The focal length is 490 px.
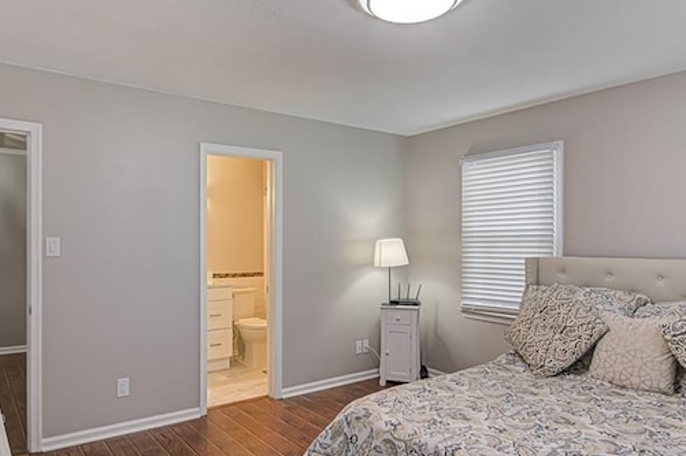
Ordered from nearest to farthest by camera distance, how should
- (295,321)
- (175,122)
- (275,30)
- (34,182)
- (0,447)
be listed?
(0,447) < (275,30) < (34,182) < (175,122) < (295,321)

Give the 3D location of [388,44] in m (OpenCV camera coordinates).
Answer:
(0.24, -1.01, 2.74)

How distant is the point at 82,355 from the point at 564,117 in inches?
152

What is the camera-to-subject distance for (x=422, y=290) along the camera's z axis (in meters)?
4.93

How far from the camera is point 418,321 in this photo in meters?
4.42

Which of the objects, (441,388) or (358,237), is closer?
(441,388)

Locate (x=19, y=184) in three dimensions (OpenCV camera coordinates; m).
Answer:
(-4.00, -0.54, 5.83)

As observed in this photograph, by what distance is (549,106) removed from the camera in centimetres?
394

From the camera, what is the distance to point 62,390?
305cm

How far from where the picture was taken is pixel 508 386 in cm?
267

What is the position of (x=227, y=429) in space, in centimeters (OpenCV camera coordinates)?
(-83, 144, 343)

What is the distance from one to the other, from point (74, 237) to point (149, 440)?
1447 millimetres

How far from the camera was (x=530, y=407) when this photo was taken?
2.33 meters

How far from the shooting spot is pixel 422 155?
16.3 ft

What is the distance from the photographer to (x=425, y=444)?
196 centimetres

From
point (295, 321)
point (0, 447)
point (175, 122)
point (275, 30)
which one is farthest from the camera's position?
point (295, 321)

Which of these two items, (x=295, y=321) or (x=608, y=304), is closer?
(x=608, y=304)

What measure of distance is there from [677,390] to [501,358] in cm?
94

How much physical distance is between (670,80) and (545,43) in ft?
3.70

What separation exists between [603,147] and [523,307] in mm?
1301

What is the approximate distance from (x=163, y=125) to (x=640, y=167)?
3322 mm

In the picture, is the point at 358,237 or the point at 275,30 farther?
the point at 358,237

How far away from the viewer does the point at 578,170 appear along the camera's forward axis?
3.76 metres
